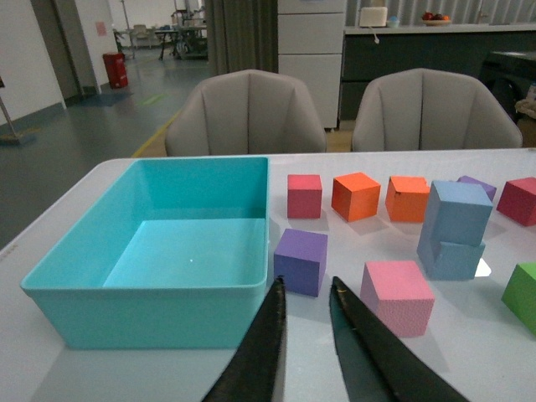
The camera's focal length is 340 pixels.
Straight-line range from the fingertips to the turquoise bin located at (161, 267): 17.3 inches.
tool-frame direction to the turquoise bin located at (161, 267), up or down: Down.
